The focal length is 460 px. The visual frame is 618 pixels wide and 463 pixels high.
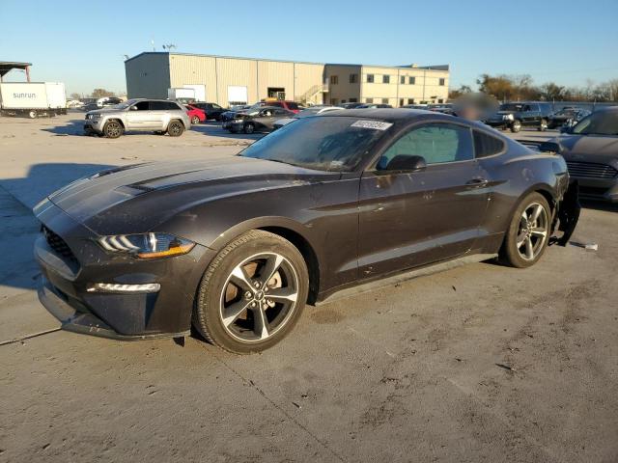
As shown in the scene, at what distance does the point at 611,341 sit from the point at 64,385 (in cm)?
355

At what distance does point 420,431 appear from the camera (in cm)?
232

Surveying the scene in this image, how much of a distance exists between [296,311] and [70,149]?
542 inches

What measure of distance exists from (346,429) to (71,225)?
6.35 feet

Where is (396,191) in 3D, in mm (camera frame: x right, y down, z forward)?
(649, -298, 3451)

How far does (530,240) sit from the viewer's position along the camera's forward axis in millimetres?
4672

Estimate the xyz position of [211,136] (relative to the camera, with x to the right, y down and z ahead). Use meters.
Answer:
(-4.70, -4.60, 22.47)

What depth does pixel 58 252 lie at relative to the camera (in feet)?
9.32

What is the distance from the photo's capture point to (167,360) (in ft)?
9.53

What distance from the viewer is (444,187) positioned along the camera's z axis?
377 cm

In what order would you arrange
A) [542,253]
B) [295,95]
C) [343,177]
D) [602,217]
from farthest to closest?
[295,95]
[602,217]
[542,253]
[343,177]

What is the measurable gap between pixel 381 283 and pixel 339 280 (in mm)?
424

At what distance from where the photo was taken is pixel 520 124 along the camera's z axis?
1133 inches

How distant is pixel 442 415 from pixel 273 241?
137 cm

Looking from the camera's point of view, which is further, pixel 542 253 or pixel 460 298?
pixel 542 253

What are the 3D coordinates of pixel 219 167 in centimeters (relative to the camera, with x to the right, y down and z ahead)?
(-68, -49, 355)

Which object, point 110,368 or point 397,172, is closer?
point 110,368

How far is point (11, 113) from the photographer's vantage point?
3784 cm

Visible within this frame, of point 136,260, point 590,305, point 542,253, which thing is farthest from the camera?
point 542,253

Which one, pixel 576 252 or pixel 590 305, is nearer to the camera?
pixel 590 305

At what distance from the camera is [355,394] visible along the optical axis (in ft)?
8.56

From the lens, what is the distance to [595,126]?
836 centimetres

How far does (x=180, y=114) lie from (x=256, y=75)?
38.4m
